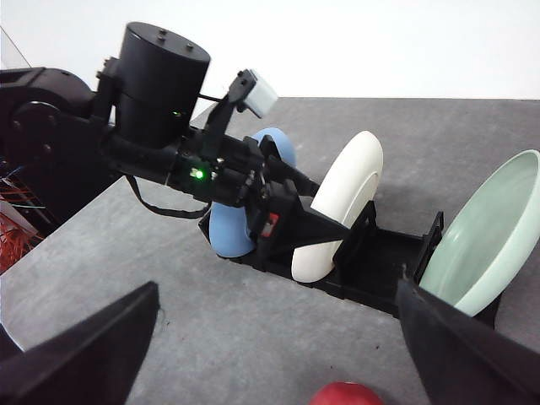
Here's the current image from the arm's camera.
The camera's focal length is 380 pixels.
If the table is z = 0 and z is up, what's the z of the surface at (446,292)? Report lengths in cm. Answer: 2.6
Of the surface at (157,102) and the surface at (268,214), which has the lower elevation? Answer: surface at (268,214)
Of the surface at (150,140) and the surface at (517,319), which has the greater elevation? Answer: surface at (150,140)
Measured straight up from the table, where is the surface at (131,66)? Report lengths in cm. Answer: 35.5
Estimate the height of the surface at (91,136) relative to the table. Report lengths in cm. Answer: 31.9
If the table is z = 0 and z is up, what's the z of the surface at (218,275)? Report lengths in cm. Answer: 0.0
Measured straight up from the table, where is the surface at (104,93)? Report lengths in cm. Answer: 34.3
